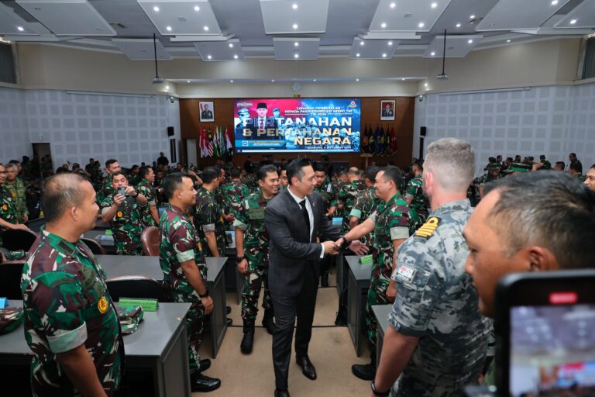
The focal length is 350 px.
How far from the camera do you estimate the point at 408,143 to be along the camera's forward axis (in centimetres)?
1638

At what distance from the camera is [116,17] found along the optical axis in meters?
8.88

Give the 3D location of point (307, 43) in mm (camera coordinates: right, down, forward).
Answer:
(294, -4370, 9742)

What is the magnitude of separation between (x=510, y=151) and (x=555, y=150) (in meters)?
1.30

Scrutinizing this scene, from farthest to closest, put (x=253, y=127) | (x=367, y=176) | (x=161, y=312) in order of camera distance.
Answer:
(x=253, y=127) > (x=367, y=176) > (x=161, y=312)

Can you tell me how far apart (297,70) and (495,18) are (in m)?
7.84

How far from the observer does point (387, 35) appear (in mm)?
9148

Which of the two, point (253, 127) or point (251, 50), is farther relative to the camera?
point (253, 127)

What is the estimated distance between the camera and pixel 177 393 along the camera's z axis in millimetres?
2418

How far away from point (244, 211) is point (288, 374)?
5.53ft

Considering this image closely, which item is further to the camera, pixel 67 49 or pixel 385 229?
pixel 67 49

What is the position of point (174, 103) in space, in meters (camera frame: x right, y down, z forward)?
(-5.57, -4.30, 15.70)

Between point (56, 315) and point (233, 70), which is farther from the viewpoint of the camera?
point (233, 70)

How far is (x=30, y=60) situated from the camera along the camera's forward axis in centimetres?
1147

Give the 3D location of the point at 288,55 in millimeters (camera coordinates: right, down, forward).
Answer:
(-280, -4495, 10891)

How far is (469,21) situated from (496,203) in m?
10.5

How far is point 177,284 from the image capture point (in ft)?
9.33

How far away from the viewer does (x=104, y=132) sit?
13297 millimetres

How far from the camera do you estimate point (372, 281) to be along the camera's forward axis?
306 centimetres

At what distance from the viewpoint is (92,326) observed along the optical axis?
5.50 feet

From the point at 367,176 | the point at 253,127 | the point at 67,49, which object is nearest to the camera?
the point at 367,176

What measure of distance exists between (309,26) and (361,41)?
7.57 feet

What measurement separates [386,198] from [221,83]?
14296 mm
